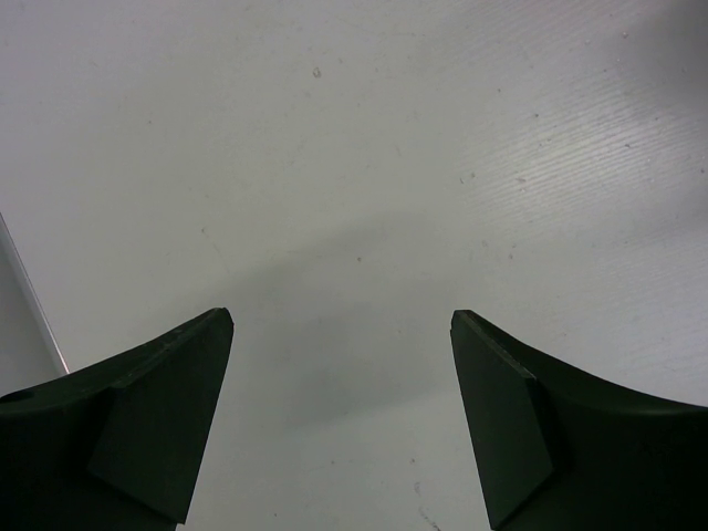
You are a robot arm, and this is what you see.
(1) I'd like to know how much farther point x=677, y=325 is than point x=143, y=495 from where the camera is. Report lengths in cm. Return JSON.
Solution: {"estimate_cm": 17.4}
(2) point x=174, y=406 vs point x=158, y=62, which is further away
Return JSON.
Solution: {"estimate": "point x=158, y=62"}
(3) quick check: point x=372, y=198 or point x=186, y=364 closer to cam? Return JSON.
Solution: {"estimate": "point x=186, y=364"}
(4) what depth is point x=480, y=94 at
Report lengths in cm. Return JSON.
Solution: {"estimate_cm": 27.3}
